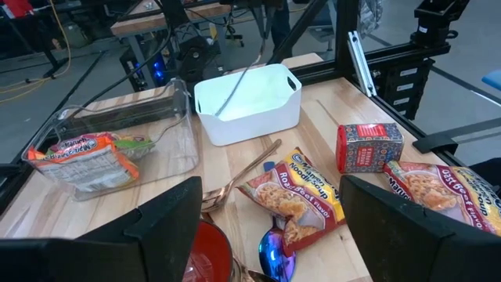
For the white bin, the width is 18.5 cm.
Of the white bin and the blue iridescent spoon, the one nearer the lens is the blue iridescent spoon.
